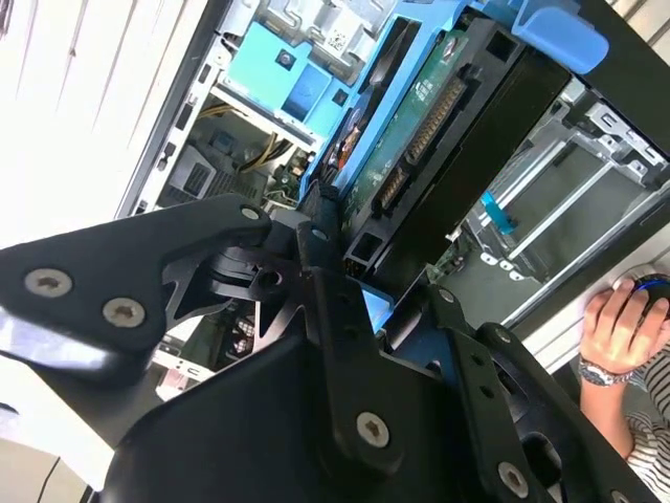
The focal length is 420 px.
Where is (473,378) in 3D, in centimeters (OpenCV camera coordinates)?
(2.9, 2.7, 8.6)

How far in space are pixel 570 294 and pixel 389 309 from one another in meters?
0.295

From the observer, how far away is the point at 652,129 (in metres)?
0.281

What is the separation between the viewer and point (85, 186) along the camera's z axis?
491 millimetres

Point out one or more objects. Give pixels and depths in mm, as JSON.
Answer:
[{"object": "disk", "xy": [418, 135], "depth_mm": 110}]

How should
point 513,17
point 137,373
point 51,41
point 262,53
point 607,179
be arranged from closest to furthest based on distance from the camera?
point 137,373 → point 513,17 → point 262,53 → point 607,179 → point 51,41

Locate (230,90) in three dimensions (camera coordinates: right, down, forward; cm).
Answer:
(-6.8, -10.5, 27.4)

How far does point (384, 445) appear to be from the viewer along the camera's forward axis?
0.063 metres

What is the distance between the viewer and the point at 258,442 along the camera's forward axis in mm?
61

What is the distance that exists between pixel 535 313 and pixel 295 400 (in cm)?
35.2

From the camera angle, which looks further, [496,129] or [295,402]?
[496,129]

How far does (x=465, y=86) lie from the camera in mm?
101

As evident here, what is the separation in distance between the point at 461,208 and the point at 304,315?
0.179ft

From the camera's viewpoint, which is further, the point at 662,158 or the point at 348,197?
the point at 662,158

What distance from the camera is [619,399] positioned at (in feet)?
2.142

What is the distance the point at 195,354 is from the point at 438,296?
0.349m

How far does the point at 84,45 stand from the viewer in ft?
1.340

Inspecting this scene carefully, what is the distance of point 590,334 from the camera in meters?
0.582
